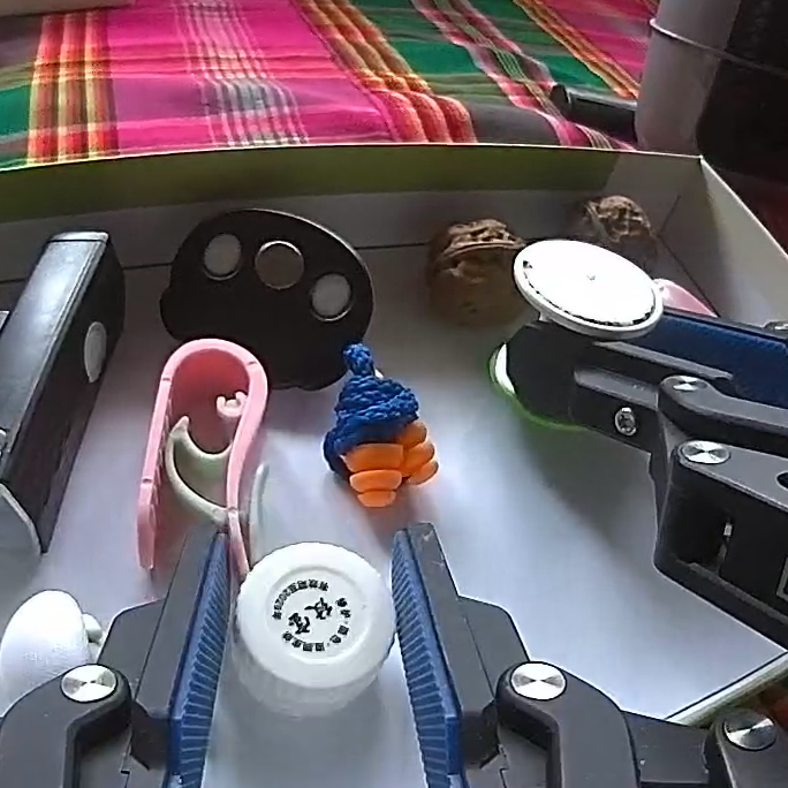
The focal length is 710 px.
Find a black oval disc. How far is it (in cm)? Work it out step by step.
Location: (270, 286)
Edges: (178, 249), (363, 336)
Size in the image = √((363 − 178)² + (336 − 249)²) = 204 px
Physical size ≈ 4.6 cm
Depth = focal length × physical size / size in the image = 710 × 4.6 / 204 = 16.0 cm
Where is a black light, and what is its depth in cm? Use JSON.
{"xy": [45, 389], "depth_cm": 12.3}
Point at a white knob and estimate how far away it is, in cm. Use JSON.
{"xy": [45, 637], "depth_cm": 9.6}
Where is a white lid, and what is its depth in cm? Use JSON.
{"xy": [310, 620], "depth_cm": 10.9}
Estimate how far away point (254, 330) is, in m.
0.149
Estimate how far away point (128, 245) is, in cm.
16.9
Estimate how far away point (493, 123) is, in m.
0.251
